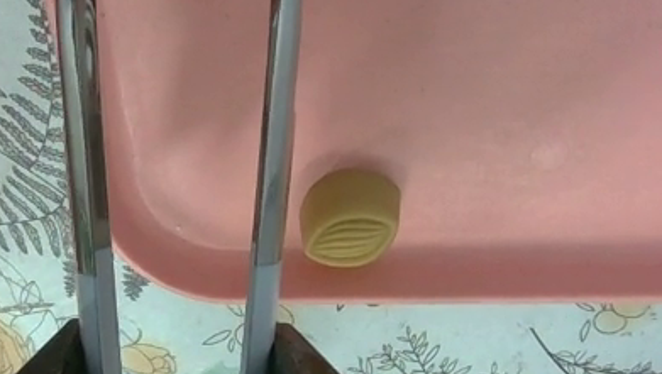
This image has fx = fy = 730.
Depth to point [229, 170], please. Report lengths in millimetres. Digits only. 185
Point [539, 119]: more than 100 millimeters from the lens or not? Yes
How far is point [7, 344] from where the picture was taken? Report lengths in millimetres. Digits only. 216
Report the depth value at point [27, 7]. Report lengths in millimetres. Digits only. 166
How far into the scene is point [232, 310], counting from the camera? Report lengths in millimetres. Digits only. 210
